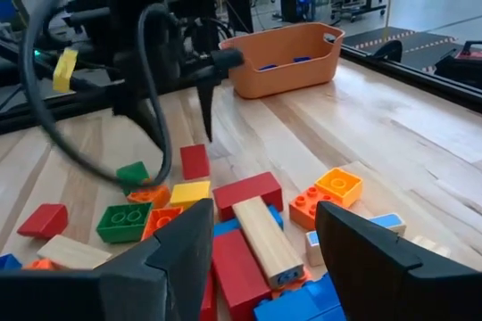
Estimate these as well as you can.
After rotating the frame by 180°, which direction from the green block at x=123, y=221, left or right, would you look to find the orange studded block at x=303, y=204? Left.
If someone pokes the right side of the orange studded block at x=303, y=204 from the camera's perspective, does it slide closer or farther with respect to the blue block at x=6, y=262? Closer.
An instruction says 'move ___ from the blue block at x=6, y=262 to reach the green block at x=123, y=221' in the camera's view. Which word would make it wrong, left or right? Left.
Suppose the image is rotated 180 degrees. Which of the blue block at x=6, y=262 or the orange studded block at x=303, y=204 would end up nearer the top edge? The blue block.
